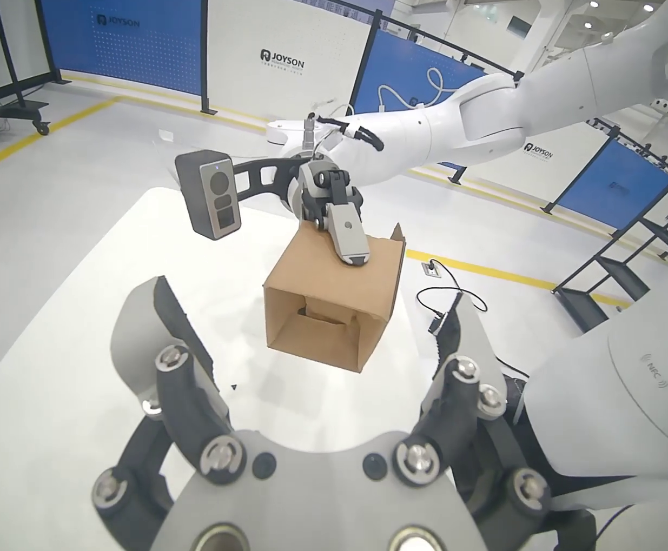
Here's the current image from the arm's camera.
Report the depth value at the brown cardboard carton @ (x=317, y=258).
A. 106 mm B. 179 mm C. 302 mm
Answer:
B
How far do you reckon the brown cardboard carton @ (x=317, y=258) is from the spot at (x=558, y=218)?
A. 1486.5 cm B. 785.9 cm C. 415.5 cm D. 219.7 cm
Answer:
C
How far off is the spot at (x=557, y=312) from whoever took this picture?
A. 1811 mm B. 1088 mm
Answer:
A
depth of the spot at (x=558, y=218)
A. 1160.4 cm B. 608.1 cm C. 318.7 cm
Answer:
C
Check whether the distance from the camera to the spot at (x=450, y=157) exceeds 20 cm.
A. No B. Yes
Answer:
B
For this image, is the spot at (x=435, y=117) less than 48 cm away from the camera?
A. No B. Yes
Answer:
B
